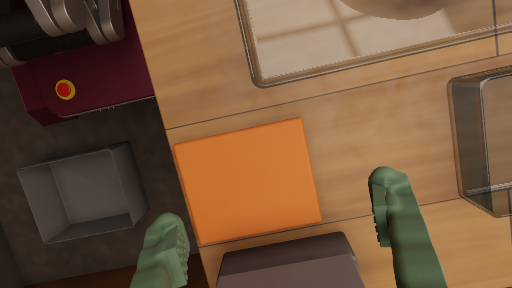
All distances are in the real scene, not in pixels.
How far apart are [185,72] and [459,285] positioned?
0.36 metres

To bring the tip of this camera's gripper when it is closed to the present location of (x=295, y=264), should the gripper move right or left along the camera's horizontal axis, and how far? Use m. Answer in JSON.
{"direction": "right", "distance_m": 0.024}

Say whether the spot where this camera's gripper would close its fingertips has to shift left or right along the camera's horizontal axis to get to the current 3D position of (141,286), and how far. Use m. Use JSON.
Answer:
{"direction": "left", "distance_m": 0.051}

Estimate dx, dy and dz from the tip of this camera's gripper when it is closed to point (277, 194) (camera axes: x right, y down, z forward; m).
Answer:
(0.011, 0.015, 0.148)

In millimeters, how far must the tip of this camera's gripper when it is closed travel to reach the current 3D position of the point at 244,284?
131

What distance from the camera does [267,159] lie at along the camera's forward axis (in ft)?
1.02

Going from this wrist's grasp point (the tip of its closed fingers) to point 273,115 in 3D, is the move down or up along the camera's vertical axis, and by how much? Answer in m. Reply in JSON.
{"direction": "up", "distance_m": 0.063}

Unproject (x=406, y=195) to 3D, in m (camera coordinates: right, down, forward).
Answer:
(0.063, 0.021, 0.133)

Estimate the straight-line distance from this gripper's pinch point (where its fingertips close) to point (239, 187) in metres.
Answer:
0.15

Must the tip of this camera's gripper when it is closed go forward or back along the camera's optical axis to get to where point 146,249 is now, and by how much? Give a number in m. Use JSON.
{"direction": "back", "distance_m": 0.027}

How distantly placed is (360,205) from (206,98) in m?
0.19

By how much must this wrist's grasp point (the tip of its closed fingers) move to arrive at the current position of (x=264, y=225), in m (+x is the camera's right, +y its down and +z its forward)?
(-0.002, 0.047, 0.155)

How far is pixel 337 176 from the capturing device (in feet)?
1.05

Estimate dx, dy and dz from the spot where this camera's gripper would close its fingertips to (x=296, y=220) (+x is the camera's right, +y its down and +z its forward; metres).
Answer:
(0.030, 0.041, 0.152)

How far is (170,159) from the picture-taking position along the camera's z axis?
107.3 cm

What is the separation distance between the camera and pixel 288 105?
1.009ft

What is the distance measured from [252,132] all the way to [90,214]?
1032 millimetres

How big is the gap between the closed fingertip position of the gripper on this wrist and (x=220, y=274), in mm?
163

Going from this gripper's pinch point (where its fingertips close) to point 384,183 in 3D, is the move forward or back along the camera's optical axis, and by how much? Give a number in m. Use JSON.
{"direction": "back", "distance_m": 0.025}

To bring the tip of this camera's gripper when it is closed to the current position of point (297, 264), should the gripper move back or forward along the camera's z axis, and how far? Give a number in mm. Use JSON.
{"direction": "forward", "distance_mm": 109}
